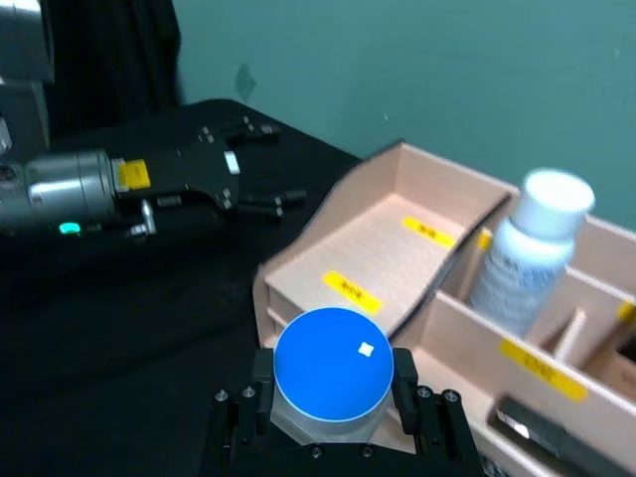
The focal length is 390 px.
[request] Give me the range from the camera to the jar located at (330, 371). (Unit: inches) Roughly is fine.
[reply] approx. 6 inches
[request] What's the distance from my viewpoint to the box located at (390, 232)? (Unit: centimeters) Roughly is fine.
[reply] approx. 35 centimeters
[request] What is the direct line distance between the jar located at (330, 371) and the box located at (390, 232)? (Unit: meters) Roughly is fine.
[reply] approx. 0.21 meters
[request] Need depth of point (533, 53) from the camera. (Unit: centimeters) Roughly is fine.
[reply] approx. 40 centimeters
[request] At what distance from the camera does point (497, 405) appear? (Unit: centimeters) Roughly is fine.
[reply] approx. 25 centimeters
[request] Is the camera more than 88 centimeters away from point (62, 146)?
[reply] no
